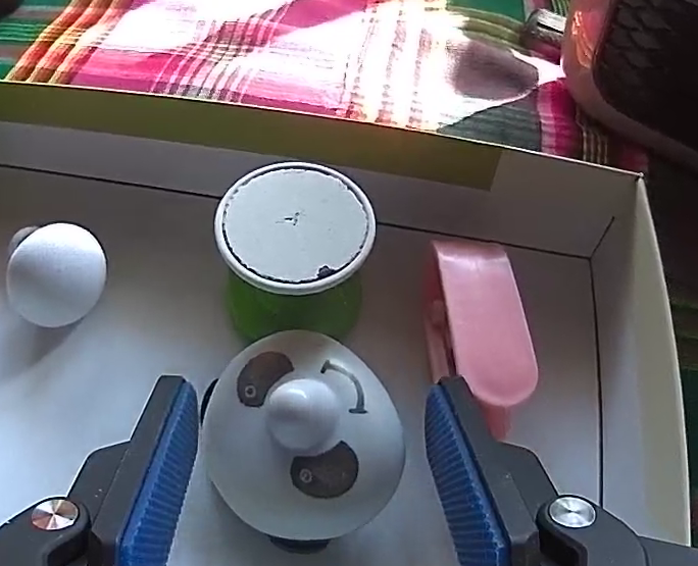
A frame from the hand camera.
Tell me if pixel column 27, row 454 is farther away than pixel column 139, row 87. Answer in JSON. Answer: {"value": false}
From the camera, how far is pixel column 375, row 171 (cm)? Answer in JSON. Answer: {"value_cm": 16}
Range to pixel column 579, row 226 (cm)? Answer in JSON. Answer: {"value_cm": 16}
